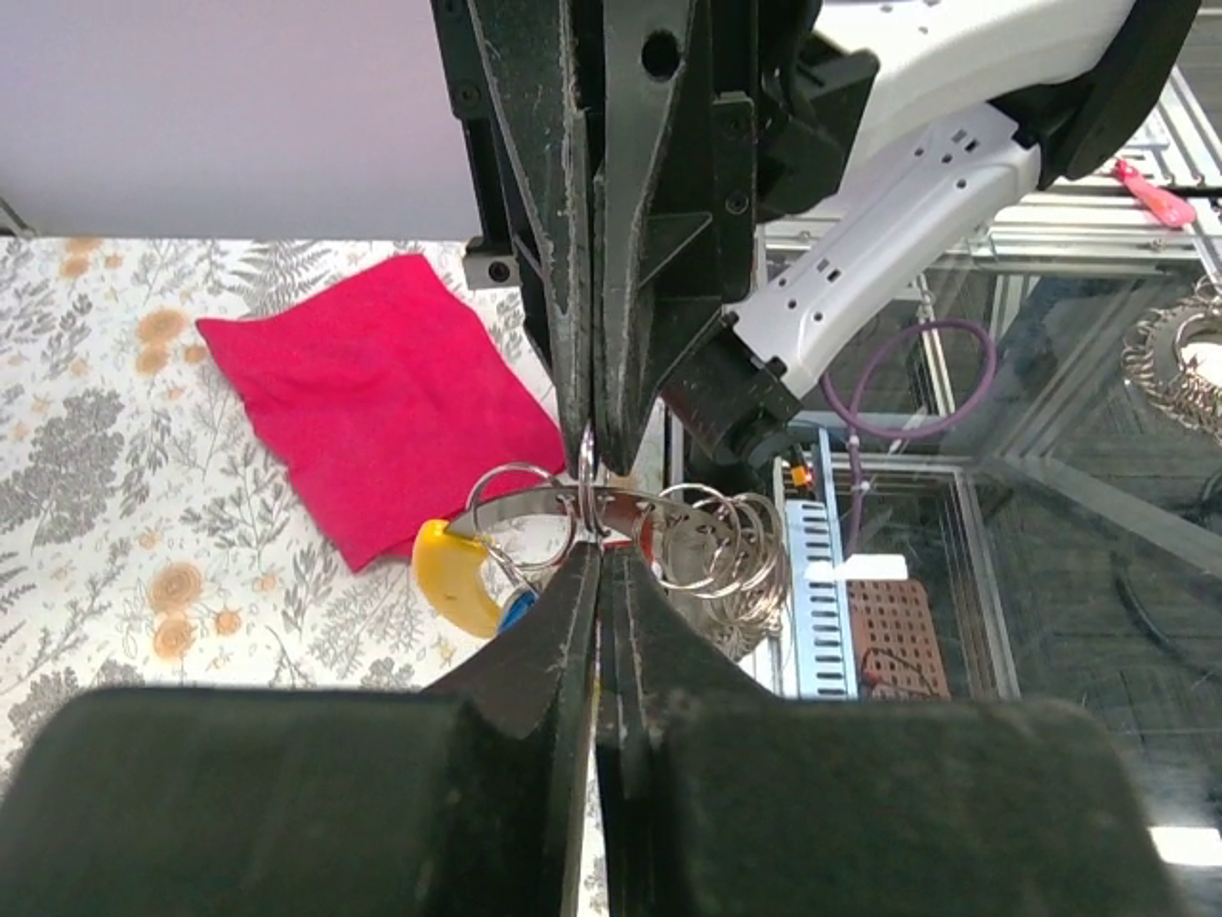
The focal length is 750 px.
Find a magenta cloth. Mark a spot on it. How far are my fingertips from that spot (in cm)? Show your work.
Where the fingertips would meet: at (596, 561), depth ≈ 14.9 cm
Magenta cloth: at (379, 390), depth ≈ 61.6 cm
Forward = object depth − fingertip depth = 61.6 − 14.9 = 46.7 cm
Right of the fingertips ≈ -19.3 cm
Down from the fingertips ≈ -8.3 cm
Distance = √(forward² + right² + down²) = √(46.7² + (-19.3)² + (-8.3)²) = 51.2 cm
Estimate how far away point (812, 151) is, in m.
0.279
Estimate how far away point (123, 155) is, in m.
0.735
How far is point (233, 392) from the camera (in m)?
0.652
